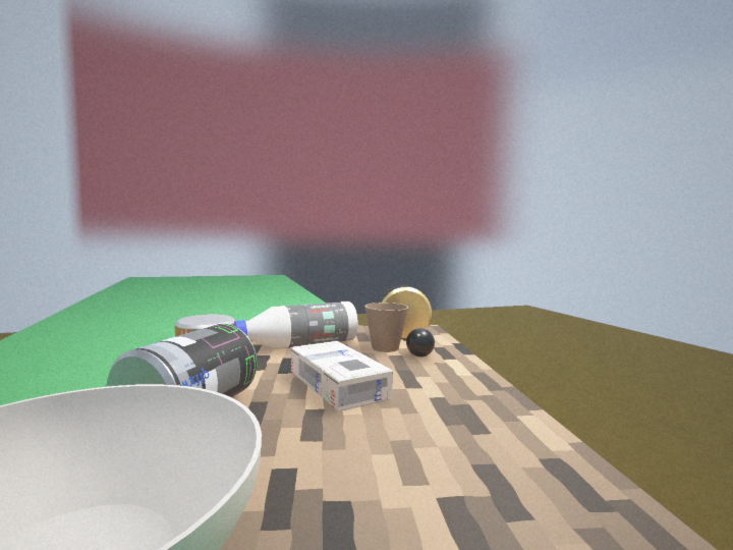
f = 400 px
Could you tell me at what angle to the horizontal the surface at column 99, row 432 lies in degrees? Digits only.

56

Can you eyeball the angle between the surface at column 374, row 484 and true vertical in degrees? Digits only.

90

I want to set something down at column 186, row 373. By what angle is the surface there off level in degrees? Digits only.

60

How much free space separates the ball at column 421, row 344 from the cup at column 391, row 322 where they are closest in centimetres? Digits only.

1.5

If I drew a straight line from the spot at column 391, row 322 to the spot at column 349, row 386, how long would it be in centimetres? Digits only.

19.0

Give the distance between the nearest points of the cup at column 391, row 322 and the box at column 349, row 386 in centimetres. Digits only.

7.5

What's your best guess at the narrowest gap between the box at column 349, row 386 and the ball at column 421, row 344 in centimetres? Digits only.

9.7

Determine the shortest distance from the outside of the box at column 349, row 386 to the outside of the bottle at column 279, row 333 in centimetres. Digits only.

7.1

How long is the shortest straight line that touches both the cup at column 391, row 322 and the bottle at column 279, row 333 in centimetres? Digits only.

1.9

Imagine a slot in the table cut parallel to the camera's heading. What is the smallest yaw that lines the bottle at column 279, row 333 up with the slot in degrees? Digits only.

62

